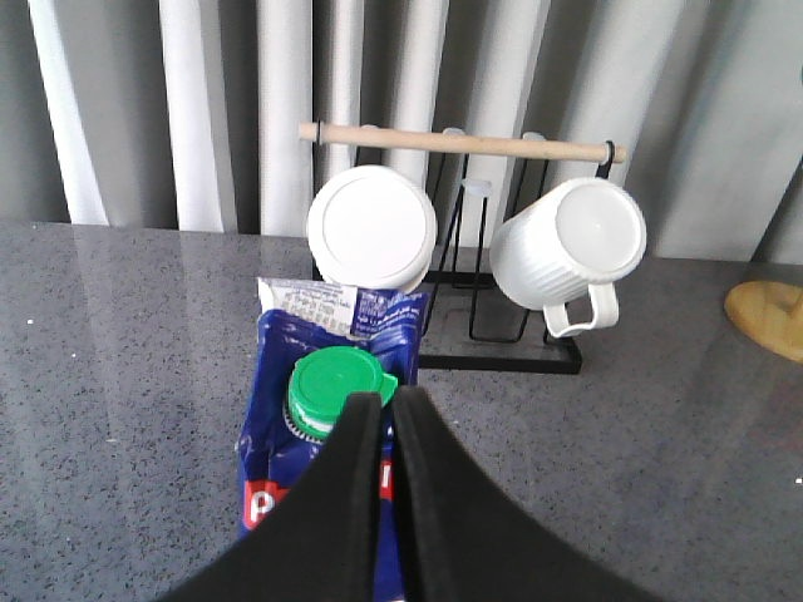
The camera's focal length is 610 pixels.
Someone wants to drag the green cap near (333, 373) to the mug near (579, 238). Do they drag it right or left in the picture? right
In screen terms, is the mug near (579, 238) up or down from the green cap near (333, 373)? up
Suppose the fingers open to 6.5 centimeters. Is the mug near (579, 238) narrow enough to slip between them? no
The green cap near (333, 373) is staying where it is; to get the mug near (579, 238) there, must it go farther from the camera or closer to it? closer
